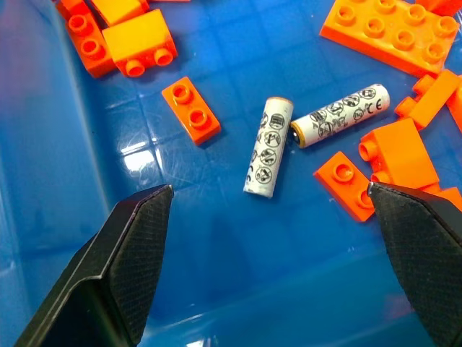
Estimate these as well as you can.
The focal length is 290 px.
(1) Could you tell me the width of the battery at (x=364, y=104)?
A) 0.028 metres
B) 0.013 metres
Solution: B)
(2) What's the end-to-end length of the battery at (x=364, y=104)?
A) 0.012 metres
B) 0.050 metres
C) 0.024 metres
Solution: B)
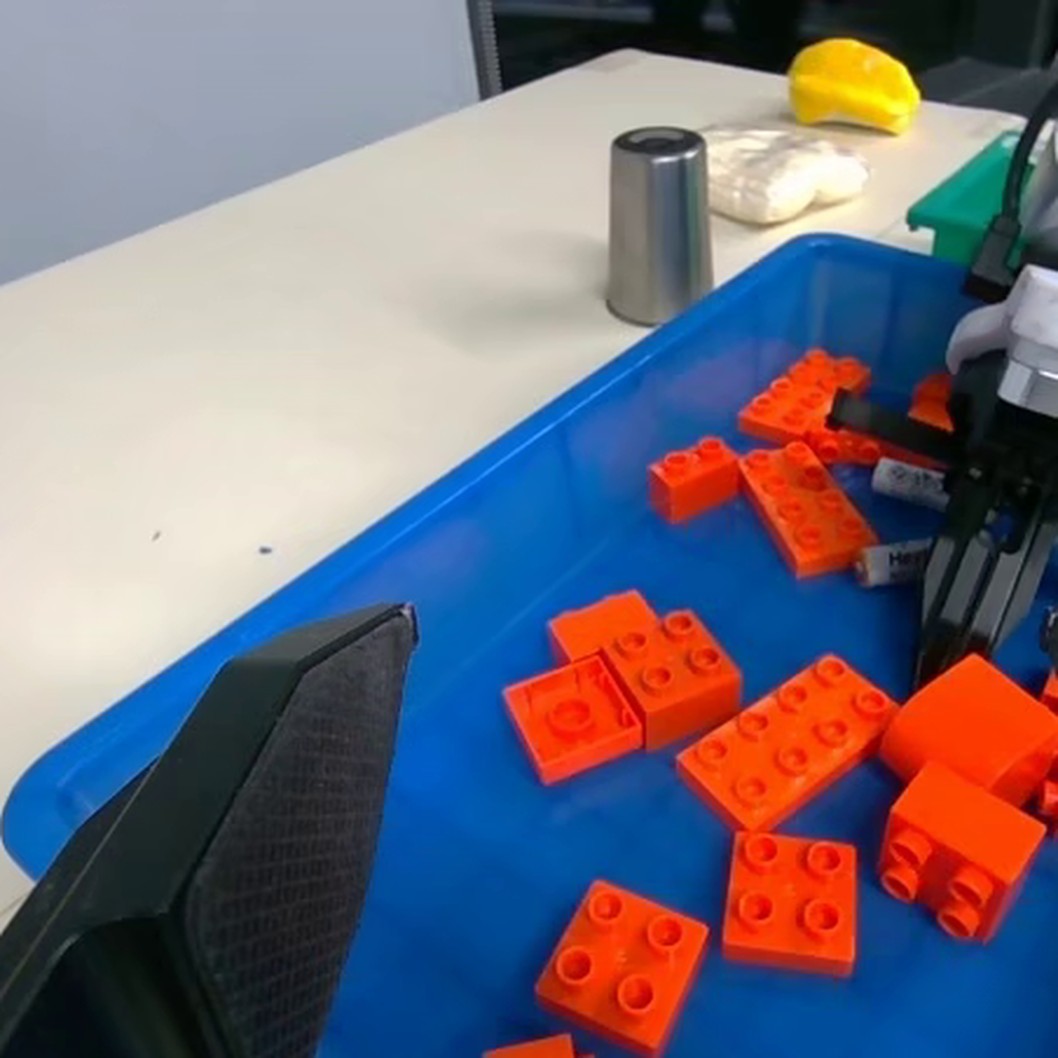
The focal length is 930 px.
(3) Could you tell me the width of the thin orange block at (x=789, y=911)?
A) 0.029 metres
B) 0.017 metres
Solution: A)
